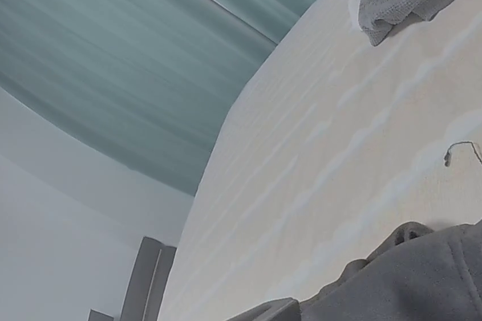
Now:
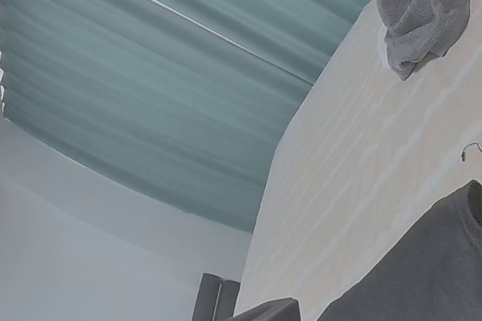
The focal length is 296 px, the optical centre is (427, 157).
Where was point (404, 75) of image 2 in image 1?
[377, 39]
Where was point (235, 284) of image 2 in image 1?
[173, 251]
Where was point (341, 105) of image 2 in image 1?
[300, 70]
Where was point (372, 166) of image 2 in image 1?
[321, 148]
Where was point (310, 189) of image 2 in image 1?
[250, 164]
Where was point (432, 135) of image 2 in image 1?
[403, 120]
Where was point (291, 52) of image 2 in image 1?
[259, 8]
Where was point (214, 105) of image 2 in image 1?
[170, 56]
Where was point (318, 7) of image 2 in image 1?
out of view
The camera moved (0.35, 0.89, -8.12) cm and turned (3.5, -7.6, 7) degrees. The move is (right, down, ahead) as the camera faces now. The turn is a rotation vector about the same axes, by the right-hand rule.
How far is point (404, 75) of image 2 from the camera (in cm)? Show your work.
In image 1: (377, 39)
Lens distortion: too large to triangulate
Depth by eye: about 41.5 cm
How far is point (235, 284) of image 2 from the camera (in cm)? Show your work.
In image 1: (173, 251)
Lens distortion: too large to triangulate
Depth by eye: about 201.3 cm
